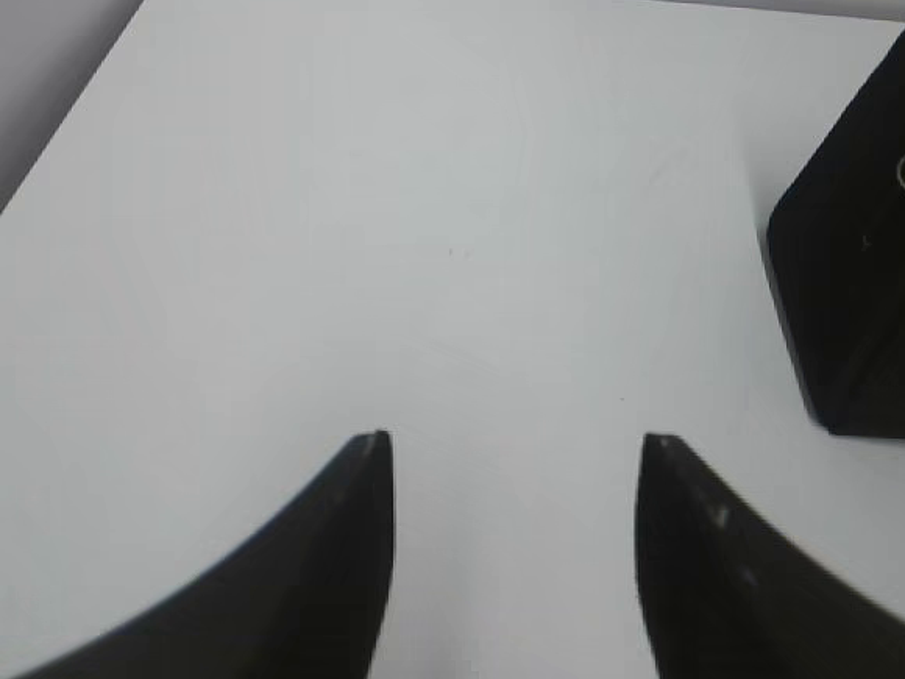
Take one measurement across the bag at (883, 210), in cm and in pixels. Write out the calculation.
Physical size: about 19.1 cm
Edge pixels: (883, 60), (883, 436)
Apparent size = 436 - 60 = 376 px
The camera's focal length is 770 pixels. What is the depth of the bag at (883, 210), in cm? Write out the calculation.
Depth = focal length * physical size / apparent size = 770 * 19.1 / 376 = 39.1 cm
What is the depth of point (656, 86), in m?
0.612
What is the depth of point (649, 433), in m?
0.392
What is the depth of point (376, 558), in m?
0.106
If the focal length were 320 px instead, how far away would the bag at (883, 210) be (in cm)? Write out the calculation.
Depth = focal length * physical size / apparent size = 320 * 19.1 / 376 = 16.3 cm
